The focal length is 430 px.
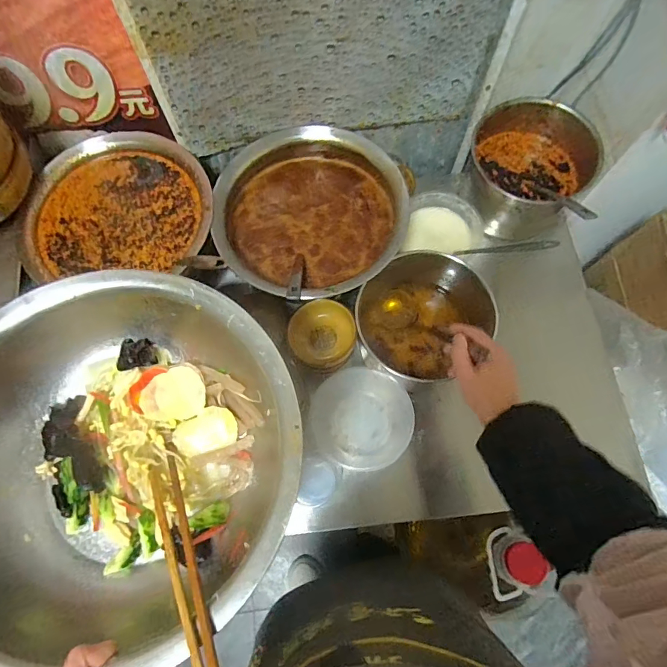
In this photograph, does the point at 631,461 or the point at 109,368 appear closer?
the point at 109,368

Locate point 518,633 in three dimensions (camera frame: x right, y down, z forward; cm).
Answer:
(49.2, 80.6, 113.6)

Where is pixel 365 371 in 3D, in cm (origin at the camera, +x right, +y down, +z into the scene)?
(4.8, 6.2, 67.2)

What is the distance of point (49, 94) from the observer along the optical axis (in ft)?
2.179

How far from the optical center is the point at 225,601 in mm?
321

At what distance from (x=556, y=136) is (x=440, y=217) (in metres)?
0.243

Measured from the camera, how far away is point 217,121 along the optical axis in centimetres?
67.1

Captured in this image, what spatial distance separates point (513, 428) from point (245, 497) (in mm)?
284

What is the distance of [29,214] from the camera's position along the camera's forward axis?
2.203 ft

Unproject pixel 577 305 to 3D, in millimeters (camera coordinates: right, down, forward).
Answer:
(418, -45, 757)

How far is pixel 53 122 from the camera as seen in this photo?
0.702m

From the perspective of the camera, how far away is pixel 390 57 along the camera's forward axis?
616mm

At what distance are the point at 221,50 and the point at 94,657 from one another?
0.653 m

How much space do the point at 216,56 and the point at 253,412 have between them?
1.519 ft

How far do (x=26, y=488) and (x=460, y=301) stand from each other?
0.630 meters

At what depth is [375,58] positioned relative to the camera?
61.5cm

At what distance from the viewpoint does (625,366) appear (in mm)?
777

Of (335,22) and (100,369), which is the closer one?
(100,369)

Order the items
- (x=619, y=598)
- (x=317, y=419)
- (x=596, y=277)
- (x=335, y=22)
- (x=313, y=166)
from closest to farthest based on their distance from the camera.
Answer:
(x=619, y=598), (x=335, y=22), (x=317, y=419), (x=313, y=166), (x=596, y=277)

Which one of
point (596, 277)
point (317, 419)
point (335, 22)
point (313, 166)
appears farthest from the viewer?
point (596, 277)

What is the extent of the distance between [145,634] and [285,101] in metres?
0.714

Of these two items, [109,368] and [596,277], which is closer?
[109,368]

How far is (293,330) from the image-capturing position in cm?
63.2
